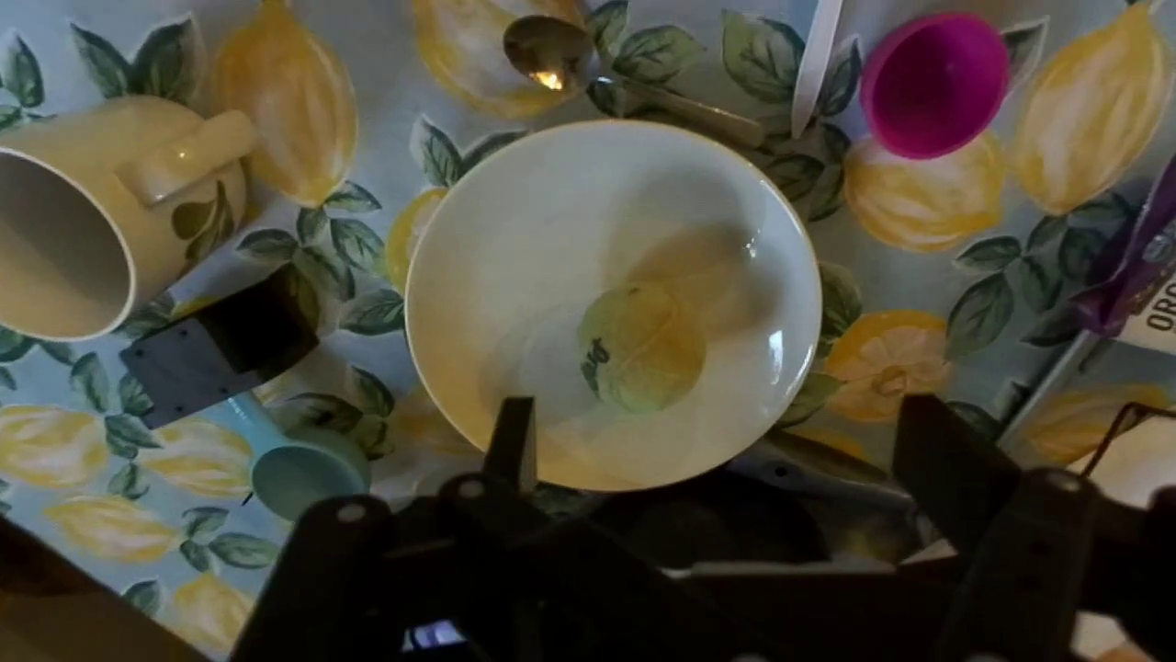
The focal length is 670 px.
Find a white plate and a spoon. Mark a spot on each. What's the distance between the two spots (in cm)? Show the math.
White plate: at (514, 221), depth ~ 34.1 cm
Spoon: at (549, 52), depth ~ 29.7 cm
Difference across the image ~ 7.0 cm
Depth difference = 34.1 - 29.7 = 4.4 cm
Distance = sqrt(difference across the image**2 + depth difference**2) = sqrt(7.0**2 + 4.4**2) = 8.3 cm
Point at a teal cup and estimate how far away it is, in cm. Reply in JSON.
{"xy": [308, 477], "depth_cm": 40.9}
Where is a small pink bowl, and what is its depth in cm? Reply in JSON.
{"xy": [934, 85], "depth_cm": 30.5}
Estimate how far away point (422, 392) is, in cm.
40.8
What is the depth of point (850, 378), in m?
0.40
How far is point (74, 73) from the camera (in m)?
0.32
